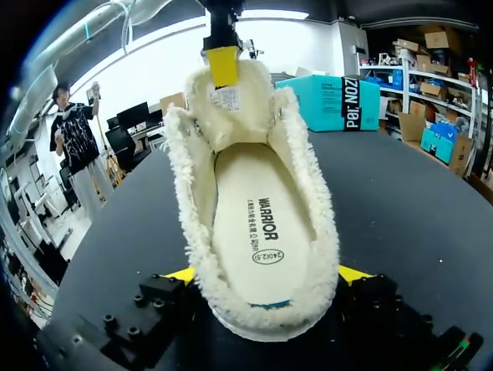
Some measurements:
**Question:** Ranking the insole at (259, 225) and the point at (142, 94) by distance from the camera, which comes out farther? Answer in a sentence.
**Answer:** Between the point at (142, 94) and the insole at (259, 225), the one that lies farther from the camera is the point at (142, 94).

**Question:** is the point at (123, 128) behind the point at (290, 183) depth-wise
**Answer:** yes

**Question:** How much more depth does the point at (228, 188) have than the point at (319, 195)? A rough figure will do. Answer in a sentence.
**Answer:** The depth of the point at (228, 188) exceeds that of the point at (319, 195) by 3 in.

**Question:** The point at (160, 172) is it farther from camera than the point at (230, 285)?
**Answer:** yes

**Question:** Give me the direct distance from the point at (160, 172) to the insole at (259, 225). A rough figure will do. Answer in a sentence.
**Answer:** The real-world distance between the point at (160, 172) and the insole at (259, 225) is approximately 11 in.

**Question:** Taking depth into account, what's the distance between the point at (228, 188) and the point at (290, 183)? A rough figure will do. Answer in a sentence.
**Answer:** The 3D distance between the point at (228, 188) and the point at (290, 183) comes to 2 in.

